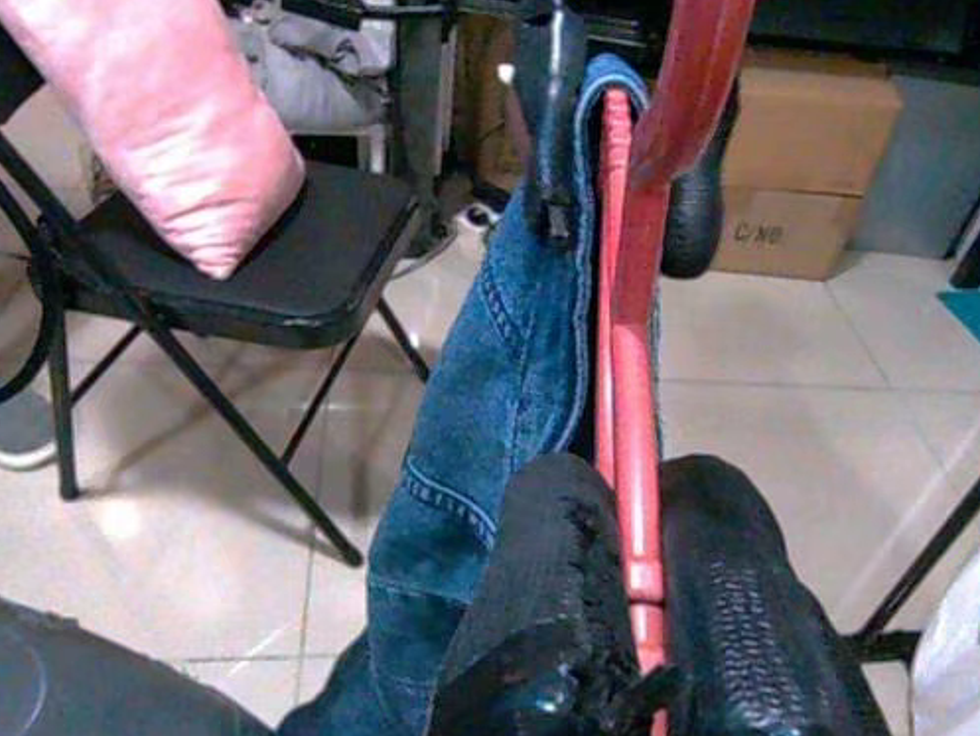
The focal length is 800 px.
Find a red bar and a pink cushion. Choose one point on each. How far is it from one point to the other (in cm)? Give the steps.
Red bar: at (631, 480), depth ≈ 8.3 cm
Pink cushion: at (137, 85), depth ≈ 78.8 cm
Gap across the image ≈ 55.5 cm
Depth gap = 78.8 − 8.3 = 70.5 cm
Total distance = √(gap across the image² + depth gap²) = √(55.5² + 70.5²) = 89.7 cm
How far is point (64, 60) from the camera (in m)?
0.759
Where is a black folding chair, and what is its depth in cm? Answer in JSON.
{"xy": [342, 253], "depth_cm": 92.4}
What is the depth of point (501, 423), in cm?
21.6
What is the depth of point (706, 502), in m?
0.081
